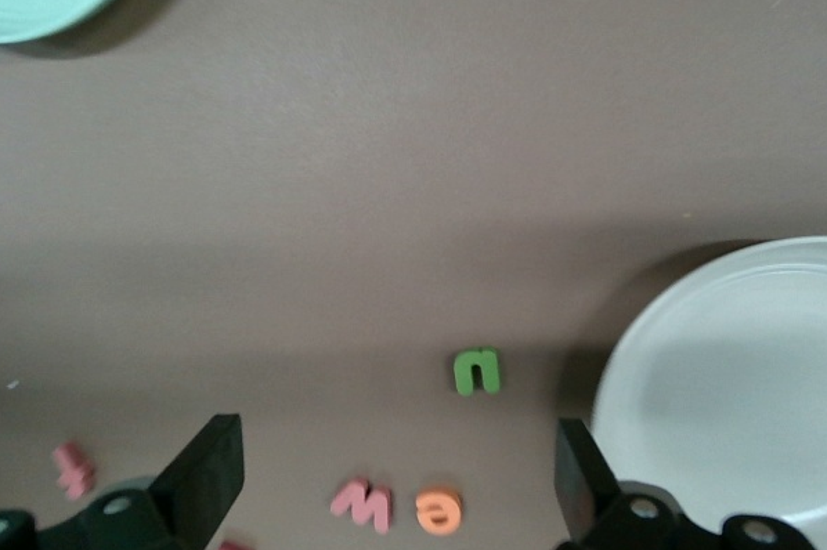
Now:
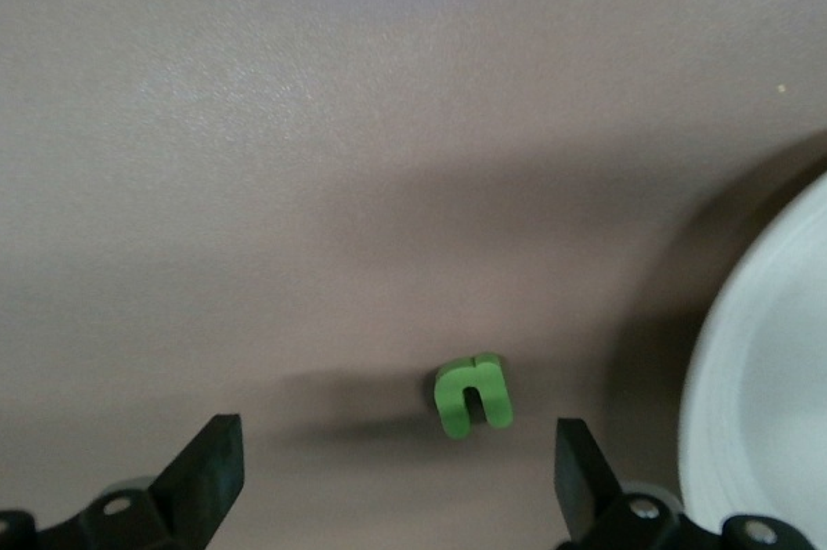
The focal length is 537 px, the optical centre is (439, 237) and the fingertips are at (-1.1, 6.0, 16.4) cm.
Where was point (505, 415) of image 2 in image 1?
[495, 385]
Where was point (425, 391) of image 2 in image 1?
[447, 364]
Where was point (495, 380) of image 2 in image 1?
[492, 363]
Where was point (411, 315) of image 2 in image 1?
[446, 316]
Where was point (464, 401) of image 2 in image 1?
[471, 373]
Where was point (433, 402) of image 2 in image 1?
[452, 371]
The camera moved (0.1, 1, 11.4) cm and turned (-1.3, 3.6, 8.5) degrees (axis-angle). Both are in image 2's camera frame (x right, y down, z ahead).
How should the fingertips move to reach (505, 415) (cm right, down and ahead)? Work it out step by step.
Match in image 1: (495, 385)
Lens distortion: small
With the camera's turn undone = (495, 385) rotated by (1.3, -3.6, -8.5) degrees = (481, 364)
Parallax in y = 364 − 415 = -51 px
Pixels from centre = 364 − 237 = 127 px
Depth = (focal length × move down − pixels from centre × move ahead) ÷ parallax = (537 × 1 − 127 × 11.4) ÷ (-51) = (537 − 1447.8) ÷ (-51) = -910.8 ÷ (-51) = 17.9 cm
Right of the camera = (x − centre x) × depth ÷ focal length = (505 − 439) × 17.9 ÷ 537 = 2.2 cm
Down from the camera = (y − centre y) × depth ÷ focal length = (415 − 237) × 17.9 ÷ 537 = 5.9 cm
From the fingertips = (right, down, depth) − fingertips = (2.2, 5.9, 17.9) − (-1.1, 6.0, 16.4) = (3.3, -0.1, 1.5) cm
Would the fingertips close on that exact spot? maybe
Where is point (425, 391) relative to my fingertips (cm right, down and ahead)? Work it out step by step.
Match in image 1: (447, 364)
Lens distortion: small
With the camera's turn undone = (447, 364) rotated by (1.3, -3.6, -8.5) degrees = (431, 351)
Parallax in y = 351 − 391 = -40 px
Pixels from centre = 351 − 237 = 114 px
Depth = (focal length × move down − pixels from centre × move ahead) ÷ parallax = (537 × 1 − 114 × 11.4) ÷ (-40) = (537 − 1299.6) ÷ (-40) = -762.6 ÷ (-40) = 19.1 cm
Right of the camera = (x − centre x) × depth ÷ focal length = (425 − 439) × 19.1 ÷ 537 = -0.5 cm
Down from the camera = (y − centre y) × depth ÷ focal length = (391 − 237) × 19.1 ÷ 537 = 5.5 cm
From the fingertips = (right, down, depth) − fingertips = (-0.5, 5.5, 19.1) − (-1.1, 6.0, 16.4) = (0.6, -0.5, 2.7) cm
Would the fingertips close on that exact spot? no
